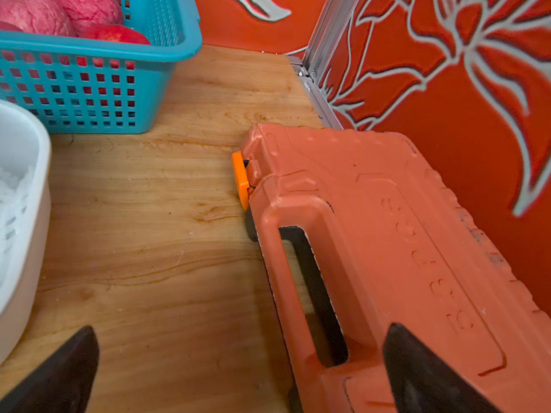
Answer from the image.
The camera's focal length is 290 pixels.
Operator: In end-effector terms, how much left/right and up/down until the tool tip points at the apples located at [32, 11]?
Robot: Slide 7.6 inches left and 3.6 inches up.
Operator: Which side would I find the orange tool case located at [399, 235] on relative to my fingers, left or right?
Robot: My answer: right.
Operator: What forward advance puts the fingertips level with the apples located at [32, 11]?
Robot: Roughly 9.3 inches ahead of the tips.
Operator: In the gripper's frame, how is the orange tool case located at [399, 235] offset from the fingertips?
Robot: You'd move 4.6 inches right, 2.0 inches down and 4.6 inches forward.
